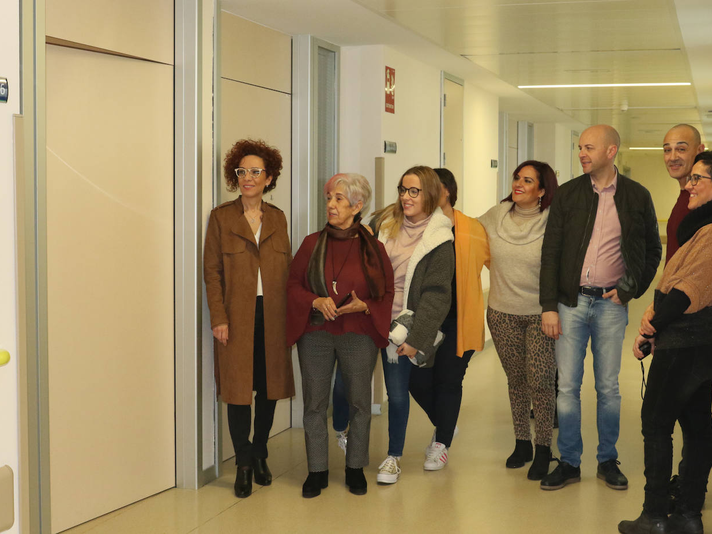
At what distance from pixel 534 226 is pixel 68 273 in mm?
2235

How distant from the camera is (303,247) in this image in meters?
3.87

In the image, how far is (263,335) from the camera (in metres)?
3.87

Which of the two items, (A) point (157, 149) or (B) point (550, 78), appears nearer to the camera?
(A) point (157, 149)

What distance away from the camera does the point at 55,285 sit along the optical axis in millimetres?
3262

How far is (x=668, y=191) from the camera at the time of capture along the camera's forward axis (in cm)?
2677

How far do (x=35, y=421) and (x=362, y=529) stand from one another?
1.44m

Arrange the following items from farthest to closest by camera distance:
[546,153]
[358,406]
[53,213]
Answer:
[546,153] → [358,406] → [53,213]

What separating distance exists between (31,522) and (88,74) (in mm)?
1829

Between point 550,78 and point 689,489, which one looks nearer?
point 689,489

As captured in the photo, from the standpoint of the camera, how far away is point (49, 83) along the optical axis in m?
3.22

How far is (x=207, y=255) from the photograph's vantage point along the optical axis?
3804mm

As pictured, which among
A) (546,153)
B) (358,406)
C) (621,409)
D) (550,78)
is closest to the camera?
(358,406)

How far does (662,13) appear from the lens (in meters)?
4.38

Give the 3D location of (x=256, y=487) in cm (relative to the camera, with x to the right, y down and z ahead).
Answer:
(-51, 111, 403)

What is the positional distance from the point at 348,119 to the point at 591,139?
212cm

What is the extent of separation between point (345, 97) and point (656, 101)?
17.2 feet

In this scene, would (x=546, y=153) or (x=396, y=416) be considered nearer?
(x=396, y=416)

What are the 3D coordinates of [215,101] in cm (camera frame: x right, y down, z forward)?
(-70, -83, 400)

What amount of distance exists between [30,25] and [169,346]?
1713 millimetres

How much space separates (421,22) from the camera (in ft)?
15.7

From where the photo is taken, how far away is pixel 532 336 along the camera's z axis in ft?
13.1

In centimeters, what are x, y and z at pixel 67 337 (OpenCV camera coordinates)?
(-120, 29, 332)
